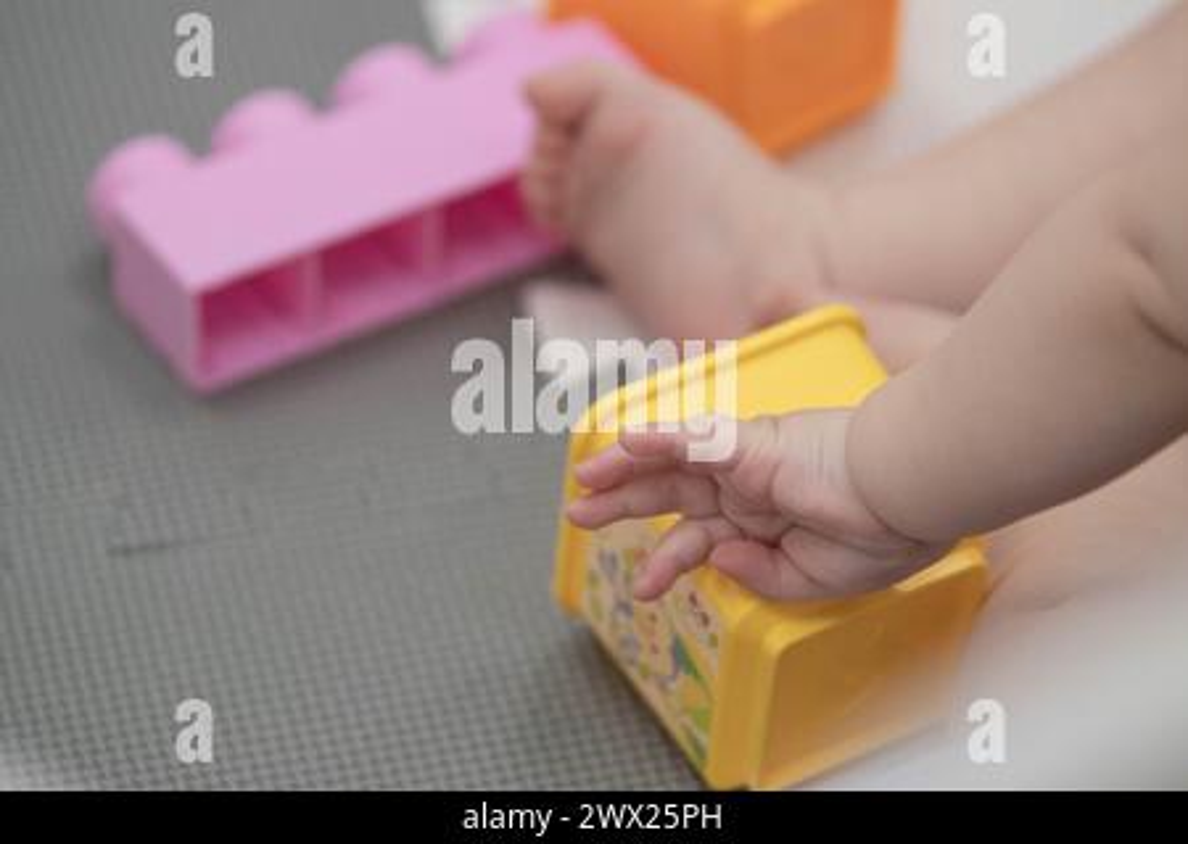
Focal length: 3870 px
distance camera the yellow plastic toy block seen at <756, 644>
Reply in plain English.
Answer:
About 71.5cm from the camera.
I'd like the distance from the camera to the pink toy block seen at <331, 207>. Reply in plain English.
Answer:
It's about 81.0cm away.
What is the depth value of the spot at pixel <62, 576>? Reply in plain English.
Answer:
Roughly 77.3cm from the viewpoint.
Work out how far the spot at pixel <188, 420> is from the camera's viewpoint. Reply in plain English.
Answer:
80.7cm or so.
